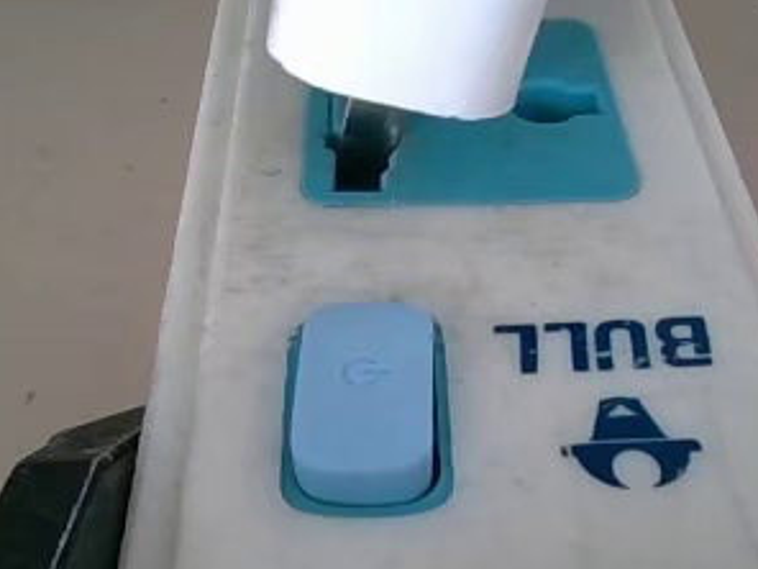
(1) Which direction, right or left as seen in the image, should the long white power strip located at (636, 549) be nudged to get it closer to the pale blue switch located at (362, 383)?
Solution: left
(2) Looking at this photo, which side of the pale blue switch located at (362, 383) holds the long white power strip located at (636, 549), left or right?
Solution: right
